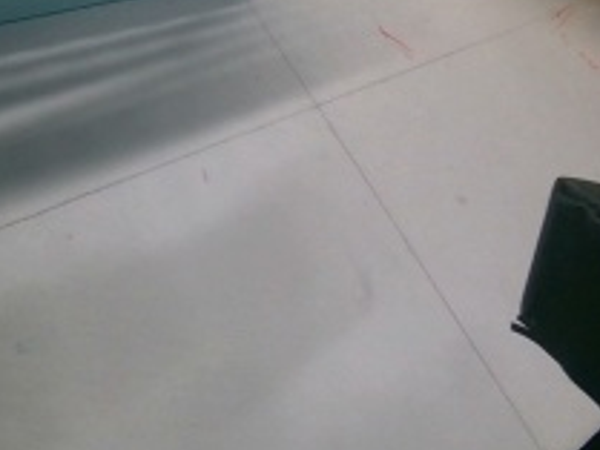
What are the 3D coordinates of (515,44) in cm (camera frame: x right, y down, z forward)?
(7.0, -6.0, 22.6)

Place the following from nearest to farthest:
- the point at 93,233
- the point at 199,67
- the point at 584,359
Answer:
the point at 584,359
the point at 93,233
the point at 199,67

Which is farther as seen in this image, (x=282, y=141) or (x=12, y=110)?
(x=282, y=141)

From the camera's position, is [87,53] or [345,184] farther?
[345,184]

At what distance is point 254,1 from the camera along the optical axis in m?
0.180

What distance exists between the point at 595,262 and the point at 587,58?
18.0 cm

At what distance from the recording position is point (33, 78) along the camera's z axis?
138 millimetres

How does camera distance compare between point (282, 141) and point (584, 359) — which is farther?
point (282, 141)

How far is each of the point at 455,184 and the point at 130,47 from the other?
9.7cm

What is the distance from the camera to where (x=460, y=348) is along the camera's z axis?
0.533 feet

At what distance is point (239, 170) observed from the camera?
15.4cm

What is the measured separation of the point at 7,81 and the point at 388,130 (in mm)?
103

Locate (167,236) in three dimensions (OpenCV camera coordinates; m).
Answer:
(-0.030, 0.003, 0.137)

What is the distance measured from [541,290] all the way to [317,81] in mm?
101

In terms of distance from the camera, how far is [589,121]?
0.226 meters

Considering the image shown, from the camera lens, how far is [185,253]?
0.452 feet

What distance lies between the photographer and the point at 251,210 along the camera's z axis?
0.494ft

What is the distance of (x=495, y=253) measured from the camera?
0.181 m

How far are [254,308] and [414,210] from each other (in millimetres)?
57

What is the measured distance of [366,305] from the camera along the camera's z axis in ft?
0.507

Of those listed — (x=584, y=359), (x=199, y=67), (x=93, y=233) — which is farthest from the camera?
(x=199, y=67)

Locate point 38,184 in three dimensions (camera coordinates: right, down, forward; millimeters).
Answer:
(-56, -9, 128)

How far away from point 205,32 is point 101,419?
4.11 inches
